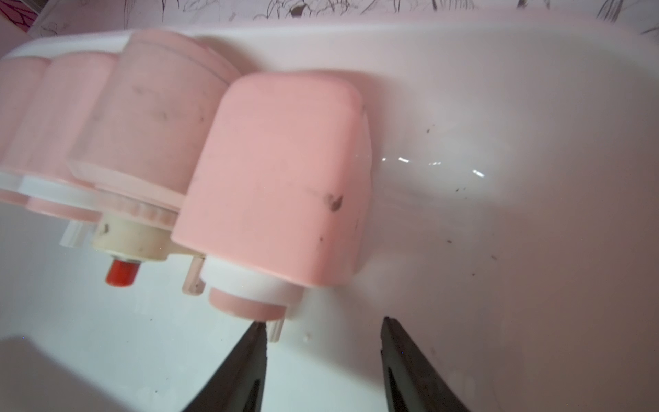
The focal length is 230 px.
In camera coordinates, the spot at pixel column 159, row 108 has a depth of 8.3 cm.
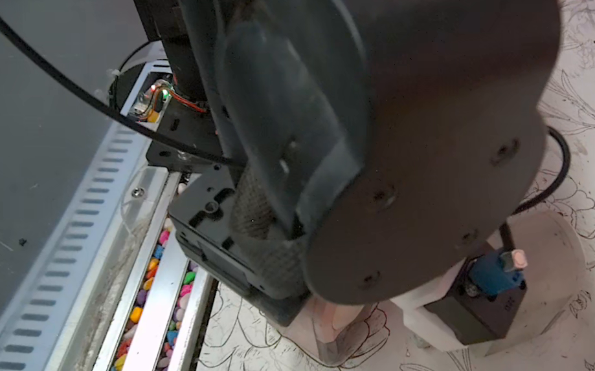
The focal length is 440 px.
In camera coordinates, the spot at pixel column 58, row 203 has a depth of 39.7 cm.
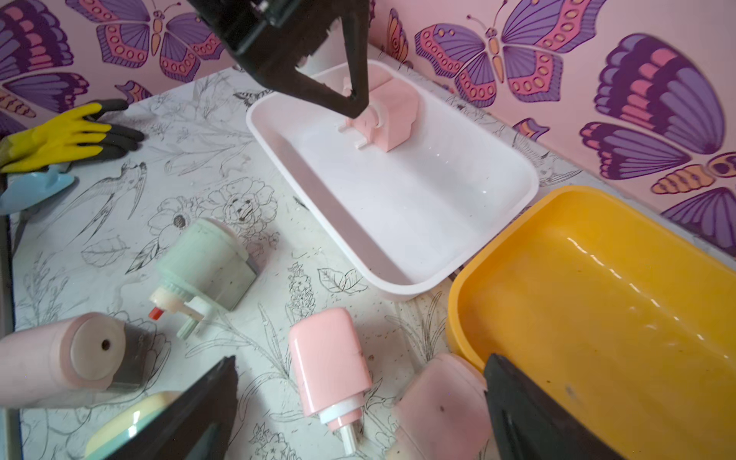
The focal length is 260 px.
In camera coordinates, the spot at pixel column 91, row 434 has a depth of 23.7 cm.
